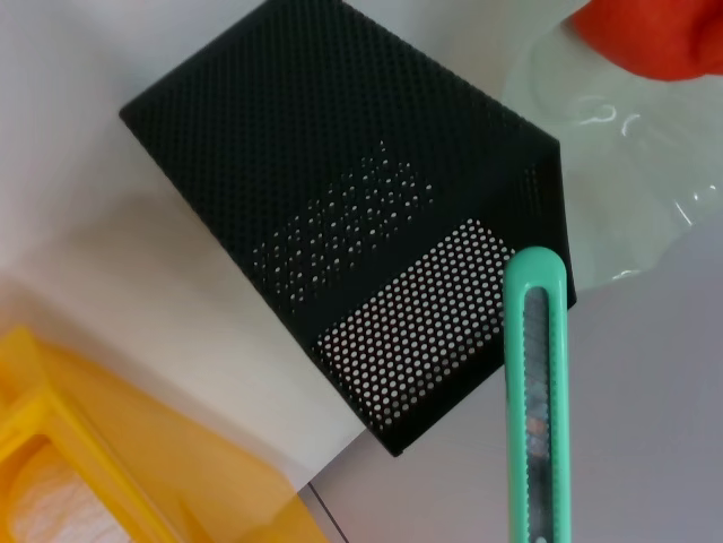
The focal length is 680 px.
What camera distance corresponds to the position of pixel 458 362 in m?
0.199

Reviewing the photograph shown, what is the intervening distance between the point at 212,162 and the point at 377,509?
0.907 feet

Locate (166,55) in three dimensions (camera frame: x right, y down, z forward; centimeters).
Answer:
(-6.1, -6.5, 20.6)

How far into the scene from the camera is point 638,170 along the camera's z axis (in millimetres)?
357

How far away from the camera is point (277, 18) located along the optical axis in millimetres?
201

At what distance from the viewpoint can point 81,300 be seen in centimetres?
23.9

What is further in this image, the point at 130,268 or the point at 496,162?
the point at 130,268

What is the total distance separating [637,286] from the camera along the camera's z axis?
0.390 m

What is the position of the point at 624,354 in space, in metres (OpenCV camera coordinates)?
(0.139, 0.044, 0.375)

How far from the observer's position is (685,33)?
0.260 meters

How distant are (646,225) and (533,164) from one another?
229mm

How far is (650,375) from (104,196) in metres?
0.285

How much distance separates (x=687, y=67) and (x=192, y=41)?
0.626 ft

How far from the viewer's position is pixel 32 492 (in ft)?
0.780

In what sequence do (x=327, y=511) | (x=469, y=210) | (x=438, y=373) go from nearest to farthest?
(x=469, y=210)
(x=438, y=373)
(x=327, y=511)

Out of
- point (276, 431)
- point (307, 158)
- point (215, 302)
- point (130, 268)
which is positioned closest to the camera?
point (307, 158)

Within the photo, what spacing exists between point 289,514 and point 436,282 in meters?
0.161

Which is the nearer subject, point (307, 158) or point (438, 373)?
point (307, 158)

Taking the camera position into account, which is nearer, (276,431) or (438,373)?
(438,373)

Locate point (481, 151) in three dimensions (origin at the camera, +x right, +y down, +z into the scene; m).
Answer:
(0.024, -0.026, 0.146)

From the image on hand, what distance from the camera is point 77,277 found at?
232mm

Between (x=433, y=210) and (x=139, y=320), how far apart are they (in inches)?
6.15

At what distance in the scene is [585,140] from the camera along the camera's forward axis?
349 mm
